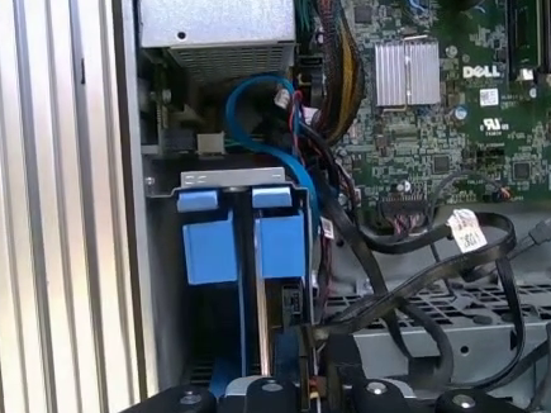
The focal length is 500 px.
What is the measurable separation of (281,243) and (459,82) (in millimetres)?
207

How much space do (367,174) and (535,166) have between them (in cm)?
12.0

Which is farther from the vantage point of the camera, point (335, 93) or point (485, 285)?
point (485, 285)

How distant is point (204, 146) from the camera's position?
260mm

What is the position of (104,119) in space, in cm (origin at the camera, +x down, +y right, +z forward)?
(-6.3, -12.4, 36.2)

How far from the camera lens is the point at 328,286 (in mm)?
358

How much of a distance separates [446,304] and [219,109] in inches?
7.50

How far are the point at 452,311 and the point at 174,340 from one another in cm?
16.9

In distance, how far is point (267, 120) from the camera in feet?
0.939

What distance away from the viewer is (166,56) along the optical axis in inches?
8.31

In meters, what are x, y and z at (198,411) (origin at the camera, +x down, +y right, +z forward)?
(0.043, -0.016, 0.105)

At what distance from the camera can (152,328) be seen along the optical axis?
0.207m

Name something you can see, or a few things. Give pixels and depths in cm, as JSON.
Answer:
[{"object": "disk", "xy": [262, 316], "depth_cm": 22.4}]

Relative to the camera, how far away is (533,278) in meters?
0.366

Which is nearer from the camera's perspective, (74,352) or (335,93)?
(335,93)

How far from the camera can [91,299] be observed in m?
0.371

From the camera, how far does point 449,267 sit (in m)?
0.213

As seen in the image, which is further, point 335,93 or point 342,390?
point 335,93
